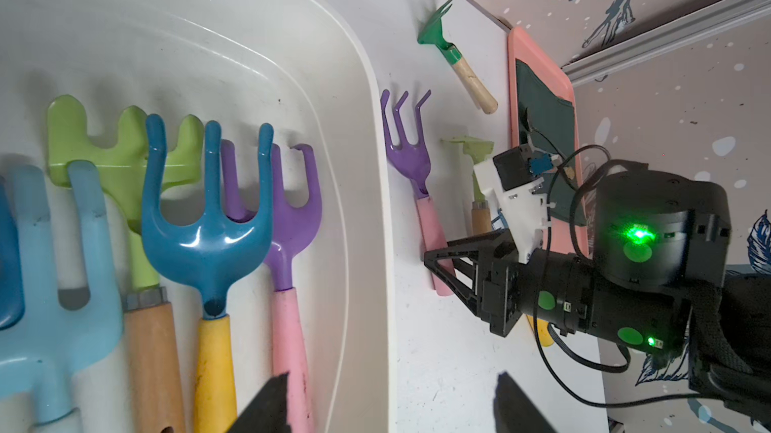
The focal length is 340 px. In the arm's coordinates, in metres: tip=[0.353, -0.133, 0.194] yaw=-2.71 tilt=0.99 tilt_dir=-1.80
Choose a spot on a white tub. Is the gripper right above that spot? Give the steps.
White tub: at (108, 3)
Where the gripper would land: (217, 337)
Gap right in the image ≈ -0.078 m
Gap up in the image ≈ 0.185 m
Image right, in the arm's axes = (cos(yaw), sin(yaw)) = (cos(-2.71), sin(-2.71)) = (-0.908, -0.418)
Image up, in the arm's axes = (-sin(yaw), cos(yaw)) = (0.418, -0.908)
Move = gap right * image right + gap up * image up = -0.078 * (-0.908, -0.418) + 0.185 * (0.418, -0.908) = (0.148, -0.135) m
Target = tip + move = (0.353, -0.133) + (0.148, -0.135) = (0.501, -0.268) m
Length of the move = sqrt(0.148^2 + (-0.135)^2) = 0.200 m
Lined up (within 0.02 m)? 0.200 >= 0.02, so no
